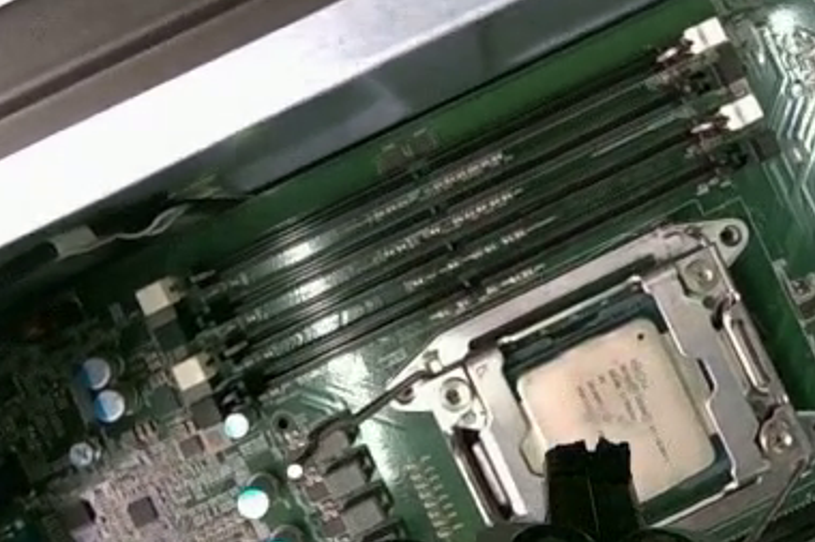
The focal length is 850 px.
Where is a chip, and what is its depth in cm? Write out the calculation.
Pixel: (612, 388)
Edges: (529, 460), (687, 388)
Apparent span = sqrt((687 - 529)^2 + (460 - 388)^2) = 174 px
Real span: about 4.4 cm
Distance = focal length * real span / apparent span = 850 * 4.4 / 174 = 21.5 cm
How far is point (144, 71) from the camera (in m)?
0.073
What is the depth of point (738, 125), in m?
0.208
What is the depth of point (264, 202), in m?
0.220
